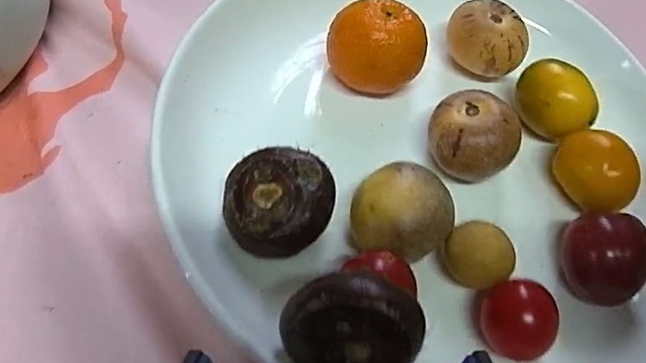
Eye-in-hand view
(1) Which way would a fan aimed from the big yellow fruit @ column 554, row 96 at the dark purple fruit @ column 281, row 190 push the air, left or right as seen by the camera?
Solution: Left.
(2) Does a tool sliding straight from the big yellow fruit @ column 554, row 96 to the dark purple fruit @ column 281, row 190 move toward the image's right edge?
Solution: No.
